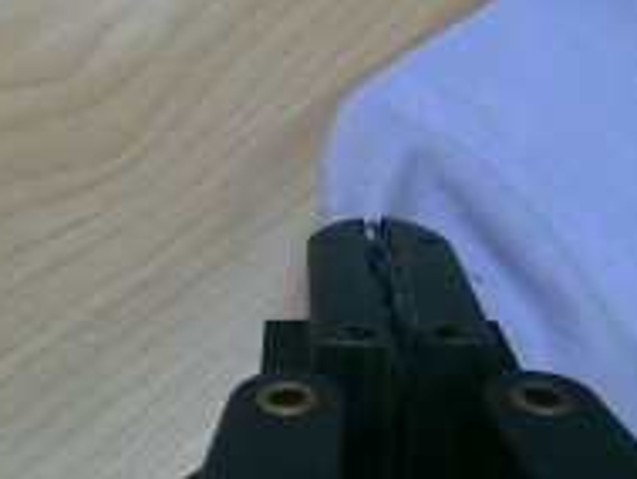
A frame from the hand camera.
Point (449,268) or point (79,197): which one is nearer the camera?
point (449,268)

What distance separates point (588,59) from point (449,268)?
4.0 inches

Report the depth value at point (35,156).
6.0 inches

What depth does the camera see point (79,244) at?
5.6 inches

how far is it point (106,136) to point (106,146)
0.1 inches

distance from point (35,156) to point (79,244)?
0.9 inches

